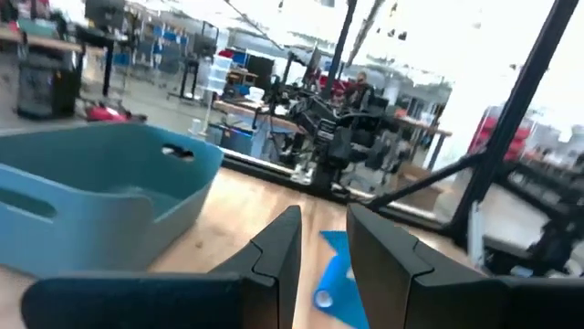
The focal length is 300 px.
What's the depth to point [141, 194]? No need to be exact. Point [141, 194] sits about 51 centimeters away.
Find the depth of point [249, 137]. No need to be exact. Close to 249 centimeters.
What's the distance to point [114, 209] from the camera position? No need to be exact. I'd say 27 centimeters.
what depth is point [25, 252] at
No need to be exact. Close to 29 centimeters.
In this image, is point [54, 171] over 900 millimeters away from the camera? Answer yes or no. no
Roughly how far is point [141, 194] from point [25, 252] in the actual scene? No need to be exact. Close to 23 centimeters.
